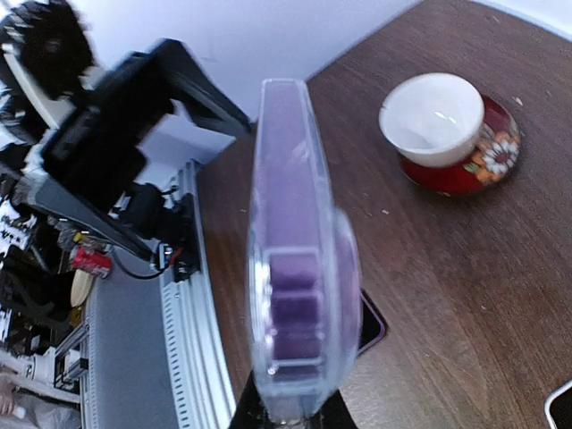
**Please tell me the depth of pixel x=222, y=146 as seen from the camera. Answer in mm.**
674mm

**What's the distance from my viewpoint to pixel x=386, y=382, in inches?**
10.2in

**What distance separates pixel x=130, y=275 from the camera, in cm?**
63.3cm

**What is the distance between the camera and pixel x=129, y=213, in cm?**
45.0cm

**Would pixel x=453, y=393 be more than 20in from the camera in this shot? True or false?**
false

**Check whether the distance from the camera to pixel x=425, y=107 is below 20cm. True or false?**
false

